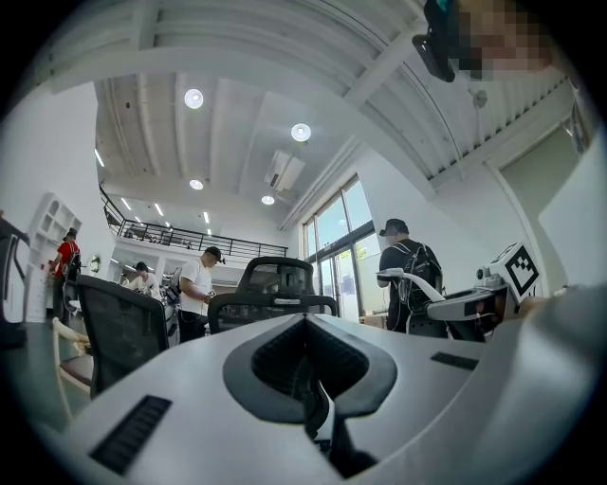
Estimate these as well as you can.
> Which object, the surface at (337, 145) or the surface at (379, 187), has more distance to the camera?
The surface at (337, 145)
> need distance the surface at (281, 221) to the surface at (337, 145)
Roughly is fine.
13 feet
> I'm trying to tell which is farther from the camera, the surface at (281, 221) or the surface at (185, 150).
The surface at (281, 221)
